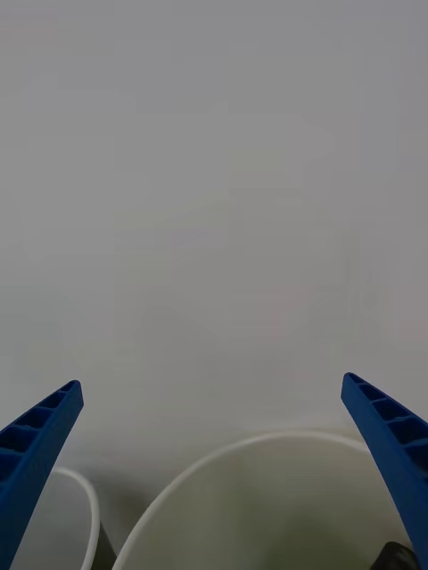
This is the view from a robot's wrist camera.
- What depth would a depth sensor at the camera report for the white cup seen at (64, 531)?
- 32.6 centimetres, roughly.
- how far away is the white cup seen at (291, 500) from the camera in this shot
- It's roughly 28.2 centimetres from the lens.
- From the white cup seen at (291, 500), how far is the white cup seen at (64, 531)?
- Estimated: 21.6 centimetres.
